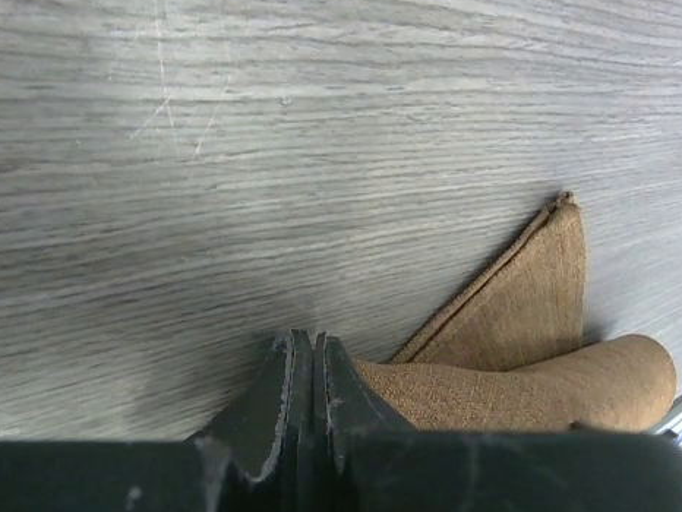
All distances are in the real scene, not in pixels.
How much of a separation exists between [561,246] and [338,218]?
0.370 ft

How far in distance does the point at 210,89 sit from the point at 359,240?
6.0 centimetres

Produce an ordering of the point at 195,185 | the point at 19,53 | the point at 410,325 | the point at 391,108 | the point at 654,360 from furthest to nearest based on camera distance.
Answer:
the point at 654,360, the point at 410,325, the point at 391,108, the point at 195,185, the point at 19,53

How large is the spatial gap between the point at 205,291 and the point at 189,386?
26 mm

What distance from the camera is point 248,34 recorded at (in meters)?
0.107

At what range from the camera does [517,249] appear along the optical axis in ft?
0.671

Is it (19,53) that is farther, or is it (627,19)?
(627,19)

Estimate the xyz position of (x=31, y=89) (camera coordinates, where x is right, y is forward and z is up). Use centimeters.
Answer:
(-4.8, 8.8, 2.6)

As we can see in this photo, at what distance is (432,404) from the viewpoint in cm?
16.8

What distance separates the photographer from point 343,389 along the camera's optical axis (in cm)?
9.9

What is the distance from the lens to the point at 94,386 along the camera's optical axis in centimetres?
11.8

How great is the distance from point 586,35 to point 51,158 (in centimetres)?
15.8

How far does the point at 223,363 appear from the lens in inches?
5.49

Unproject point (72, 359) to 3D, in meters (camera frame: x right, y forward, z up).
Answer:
(-0.054, 0.112, -0.021)

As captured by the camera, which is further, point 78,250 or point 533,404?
point 533,404

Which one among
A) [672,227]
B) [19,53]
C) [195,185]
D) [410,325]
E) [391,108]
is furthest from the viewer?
[672,227]

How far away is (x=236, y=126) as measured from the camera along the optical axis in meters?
0.114

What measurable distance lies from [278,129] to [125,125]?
0.033 meters

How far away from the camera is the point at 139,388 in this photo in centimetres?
12.6

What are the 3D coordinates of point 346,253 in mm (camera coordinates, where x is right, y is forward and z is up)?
(1, 151, 1)

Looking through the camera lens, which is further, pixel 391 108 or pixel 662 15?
pixel 662 15

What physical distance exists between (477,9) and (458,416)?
11.0 cm

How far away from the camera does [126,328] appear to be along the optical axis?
117mm
